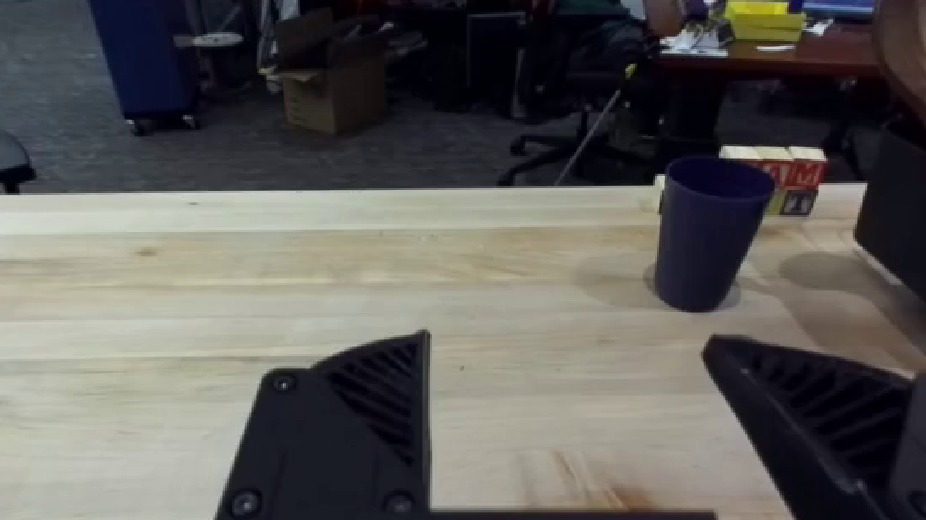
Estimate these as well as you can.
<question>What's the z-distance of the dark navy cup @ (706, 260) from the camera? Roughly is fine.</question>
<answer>approx. 44 cm</answer>
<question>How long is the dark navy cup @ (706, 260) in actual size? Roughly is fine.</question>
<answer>approx. 12 cm</answer>
